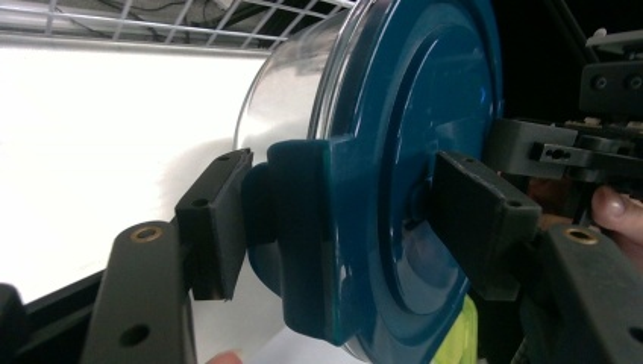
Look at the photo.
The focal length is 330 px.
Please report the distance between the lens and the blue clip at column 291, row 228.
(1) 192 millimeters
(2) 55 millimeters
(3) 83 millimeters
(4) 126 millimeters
(3)

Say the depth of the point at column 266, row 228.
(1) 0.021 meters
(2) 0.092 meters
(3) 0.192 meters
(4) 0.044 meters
(2)

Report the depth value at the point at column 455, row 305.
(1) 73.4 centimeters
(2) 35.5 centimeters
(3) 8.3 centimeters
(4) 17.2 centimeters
(4)

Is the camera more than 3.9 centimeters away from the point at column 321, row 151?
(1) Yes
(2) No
(1)

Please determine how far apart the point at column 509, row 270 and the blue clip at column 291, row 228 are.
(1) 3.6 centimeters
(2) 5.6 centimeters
(2)

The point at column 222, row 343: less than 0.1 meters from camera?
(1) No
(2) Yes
(1)

